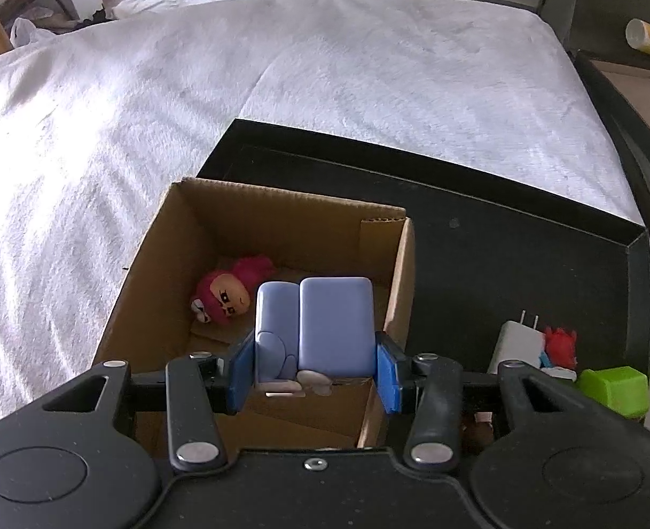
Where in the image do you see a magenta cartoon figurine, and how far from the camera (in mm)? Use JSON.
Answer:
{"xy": [230, 296], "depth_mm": 254}

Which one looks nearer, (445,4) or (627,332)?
(627,332)

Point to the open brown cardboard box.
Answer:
[398,259]

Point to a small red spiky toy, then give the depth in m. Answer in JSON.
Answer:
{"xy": [561, 342], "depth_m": 0.244}

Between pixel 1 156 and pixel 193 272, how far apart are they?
397 millimetres

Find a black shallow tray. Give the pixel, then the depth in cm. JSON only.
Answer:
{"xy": [639, 264], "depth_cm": 26.8}

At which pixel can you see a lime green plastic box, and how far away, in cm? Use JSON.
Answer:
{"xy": [617, 390], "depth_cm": 20.2}

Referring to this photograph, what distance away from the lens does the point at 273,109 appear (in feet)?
1.267

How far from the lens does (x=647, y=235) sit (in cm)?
26.3

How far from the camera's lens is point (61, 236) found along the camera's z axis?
32.0 centimetres

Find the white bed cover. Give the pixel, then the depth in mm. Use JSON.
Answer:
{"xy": [91, 130], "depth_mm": 390}

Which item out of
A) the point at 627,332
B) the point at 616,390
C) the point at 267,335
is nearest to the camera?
the point at 267,335

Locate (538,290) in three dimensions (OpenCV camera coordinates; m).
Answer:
(0.167, 0.022, 0.280)

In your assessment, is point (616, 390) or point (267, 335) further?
point (616, 390)

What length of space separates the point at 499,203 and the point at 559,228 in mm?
61

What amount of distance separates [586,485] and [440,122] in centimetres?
37.6

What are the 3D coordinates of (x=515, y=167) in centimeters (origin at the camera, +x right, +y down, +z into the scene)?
(18.0, -9.0, 33.8)

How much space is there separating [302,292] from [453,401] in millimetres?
67

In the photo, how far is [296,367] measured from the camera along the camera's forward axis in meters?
0.120

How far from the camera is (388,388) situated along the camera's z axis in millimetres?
101

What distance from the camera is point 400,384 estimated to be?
94mm

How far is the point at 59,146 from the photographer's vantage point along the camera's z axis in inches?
15.05

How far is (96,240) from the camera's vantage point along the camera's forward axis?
1.036 ft
